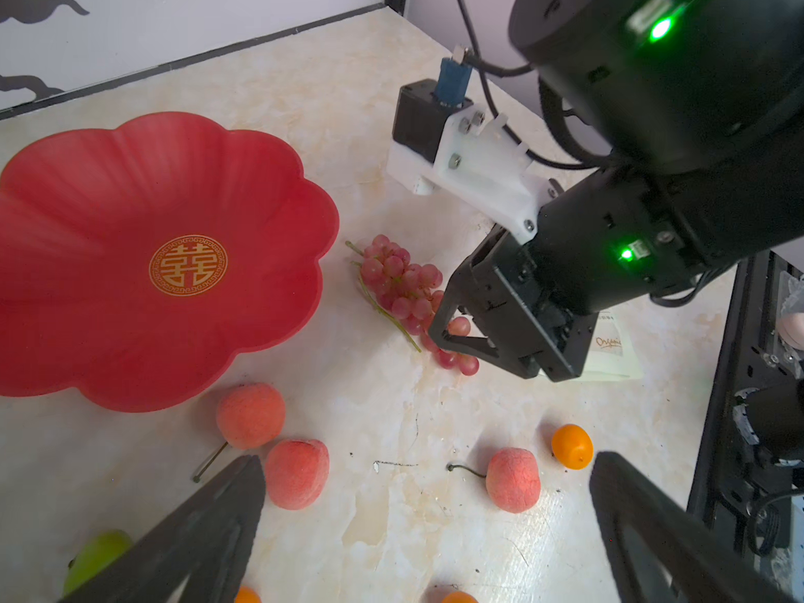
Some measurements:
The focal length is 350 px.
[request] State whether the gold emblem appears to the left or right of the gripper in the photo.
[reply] Left.
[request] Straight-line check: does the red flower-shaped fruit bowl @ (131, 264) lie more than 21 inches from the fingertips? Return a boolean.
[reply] False
